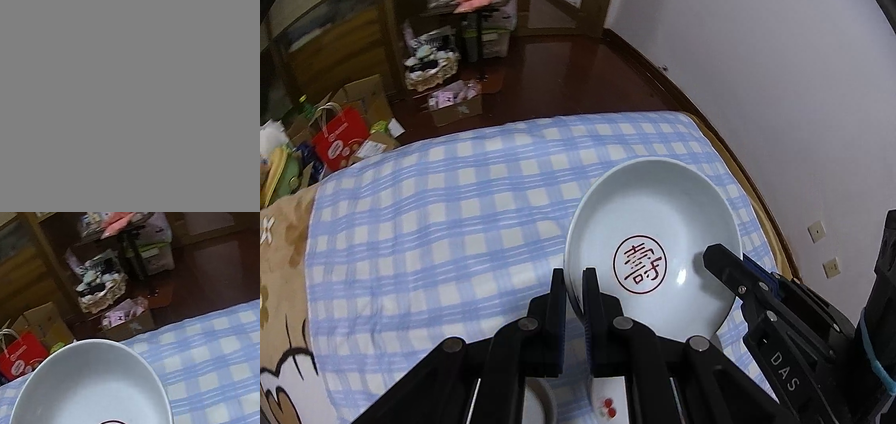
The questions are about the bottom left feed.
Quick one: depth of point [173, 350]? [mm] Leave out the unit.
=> 415
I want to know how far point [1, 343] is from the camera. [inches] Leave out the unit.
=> 43.5
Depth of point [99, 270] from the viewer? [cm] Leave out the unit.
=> 137.5
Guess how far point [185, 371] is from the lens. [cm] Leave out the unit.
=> 37.6
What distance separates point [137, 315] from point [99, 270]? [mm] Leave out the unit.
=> 388
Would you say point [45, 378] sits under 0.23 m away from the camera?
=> yep
